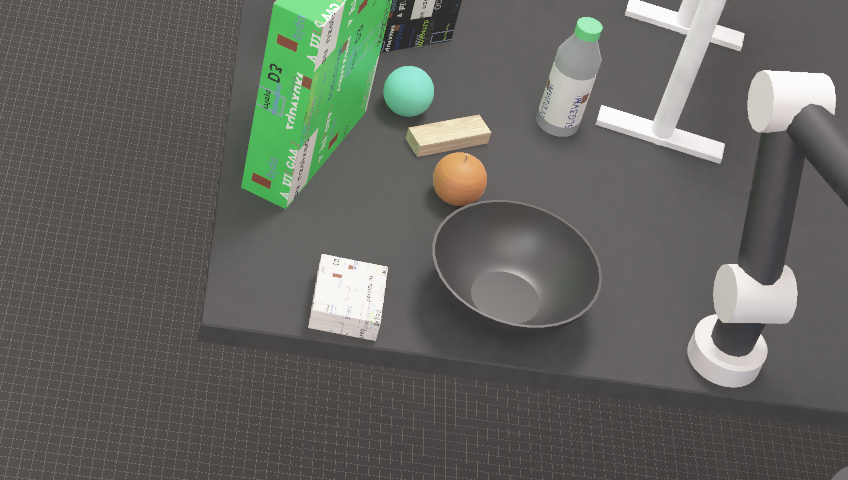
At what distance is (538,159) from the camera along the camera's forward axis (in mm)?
2130

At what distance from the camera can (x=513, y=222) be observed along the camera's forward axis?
78.21 inches

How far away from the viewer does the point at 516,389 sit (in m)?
2.92

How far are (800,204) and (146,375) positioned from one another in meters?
1.11

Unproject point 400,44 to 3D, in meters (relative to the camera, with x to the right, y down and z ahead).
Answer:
(-0.029, -0.243, 2.215)

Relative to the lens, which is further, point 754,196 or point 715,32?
point 715,32

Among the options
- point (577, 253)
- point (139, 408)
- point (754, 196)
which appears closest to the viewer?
point (754, 196)

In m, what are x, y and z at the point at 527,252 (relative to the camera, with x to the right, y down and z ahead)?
(0.116, 0.014, 1.990)

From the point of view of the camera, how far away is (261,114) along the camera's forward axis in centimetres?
191.4

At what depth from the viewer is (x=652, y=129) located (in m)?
2.19

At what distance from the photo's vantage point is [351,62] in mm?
1965

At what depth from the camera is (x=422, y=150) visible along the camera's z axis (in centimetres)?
208.6

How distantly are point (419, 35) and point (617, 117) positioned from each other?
0.27 meters

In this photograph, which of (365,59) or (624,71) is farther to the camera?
(624,71)

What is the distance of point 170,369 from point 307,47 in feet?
3.58

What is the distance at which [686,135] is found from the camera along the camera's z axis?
219.8 centimetres

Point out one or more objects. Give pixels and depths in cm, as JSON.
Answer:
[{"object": "box", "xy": [348, 297], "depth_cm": 187.1}, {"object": "bottle", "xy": [571, 80], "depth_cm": 210.5}]

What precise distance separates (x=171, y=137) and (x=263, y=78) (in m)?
1.32
